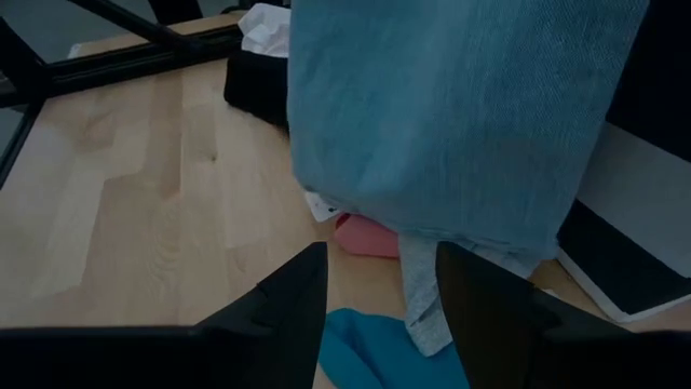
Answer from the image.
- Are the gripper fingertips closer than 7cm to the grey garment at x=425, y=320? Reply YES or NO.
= NO
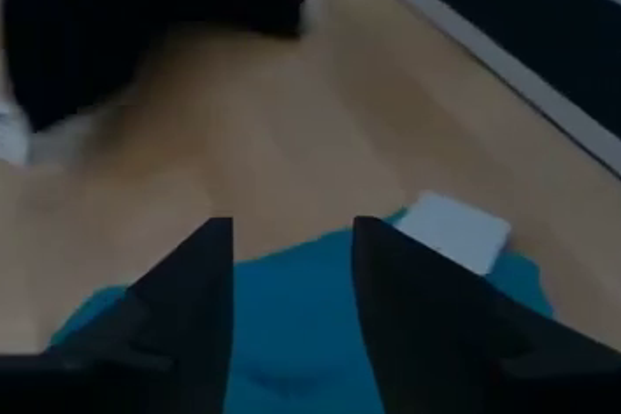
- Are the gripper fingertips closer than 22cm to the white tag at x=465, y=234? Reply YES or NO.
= YES
